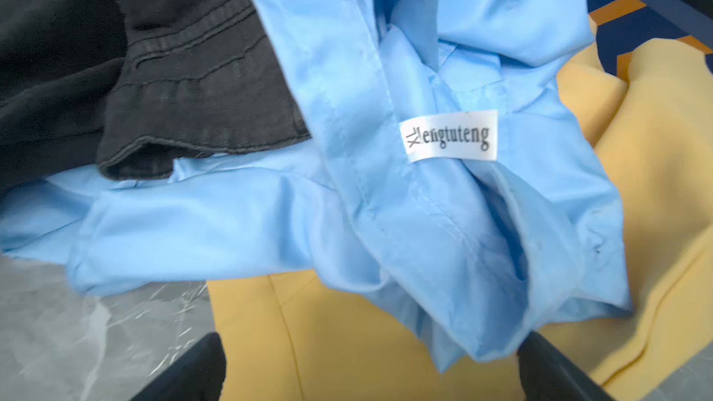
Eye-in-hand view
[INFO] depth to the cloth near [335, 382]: 12.6 cm
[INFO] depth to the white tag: 11.0 cm
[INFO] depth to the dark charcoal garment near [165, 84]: 15.3 cm
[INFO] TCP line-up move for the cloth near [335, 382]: 1.4 cm to the left, then 4.1 cm down
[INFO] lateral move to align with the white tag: 2.9 cm to the right
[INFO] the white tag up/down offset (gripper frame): 5.0 cm up
